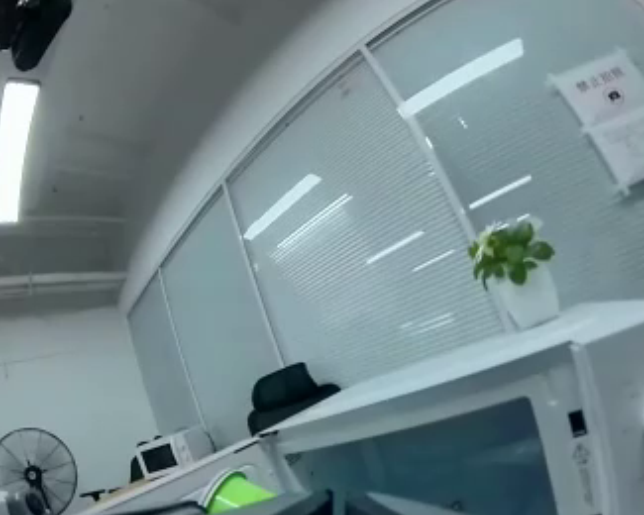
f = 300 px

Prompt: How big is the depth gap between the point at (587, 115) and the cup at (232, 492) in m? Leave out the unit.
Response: 0.66

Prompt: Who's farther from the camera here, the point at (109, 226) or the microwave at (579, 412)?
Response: point at (109, 226)

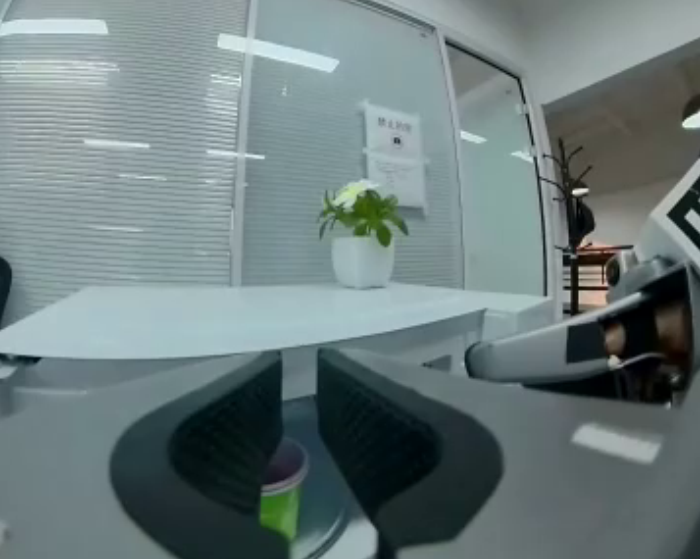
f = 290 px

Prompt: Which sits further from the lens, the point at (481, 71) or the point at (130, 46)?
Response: point at (481, 71)

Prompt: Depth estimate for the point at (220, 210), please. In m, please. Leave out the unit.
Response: 0.92

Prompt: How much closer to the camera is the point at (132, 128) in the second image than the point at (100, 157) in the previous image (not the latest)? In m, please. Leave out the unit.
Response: 1.80

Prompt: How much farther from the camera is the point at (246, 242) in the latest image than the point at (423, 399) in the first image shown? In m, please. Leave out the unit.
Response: 0.74

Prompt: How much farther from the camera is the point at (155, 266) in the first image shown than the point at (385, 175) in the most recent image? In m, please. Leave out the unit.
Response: 1.18

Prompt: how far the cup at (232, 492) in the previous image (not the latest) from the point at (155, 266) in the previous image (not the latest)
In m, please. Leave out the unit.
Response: 2.65

